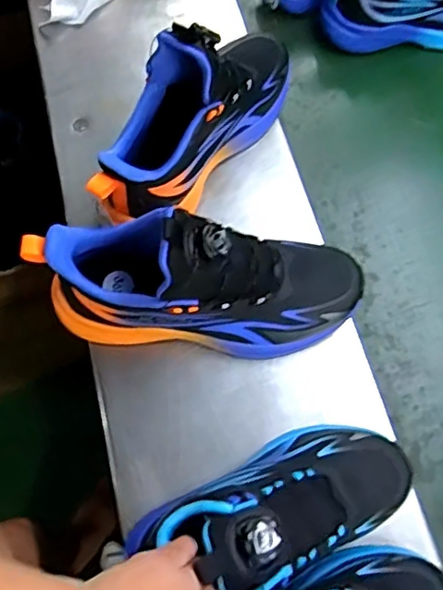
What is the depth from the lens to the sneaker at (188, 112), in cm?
54.7
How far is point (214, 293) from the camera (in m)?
0.444
